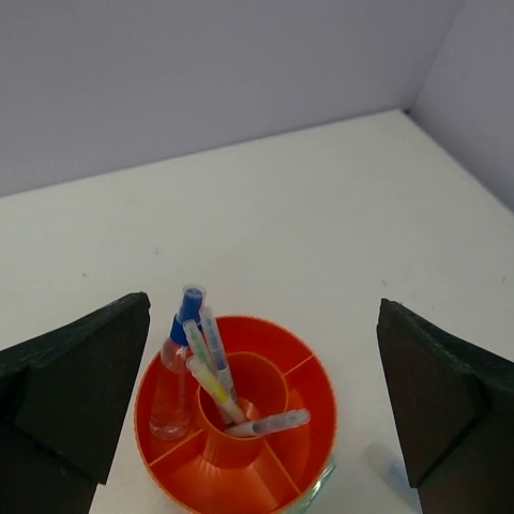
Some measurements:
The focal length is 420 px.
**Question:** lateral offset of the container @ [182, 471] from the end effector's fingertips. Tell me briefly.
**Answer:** Just about 0.068 m left.

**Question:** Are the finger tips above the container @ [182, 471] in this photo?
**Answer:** Yes.

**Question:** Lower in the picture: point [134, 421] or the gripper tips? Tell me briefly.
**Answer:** In the picture, point [134, 421] appears lower than the gripper tips.

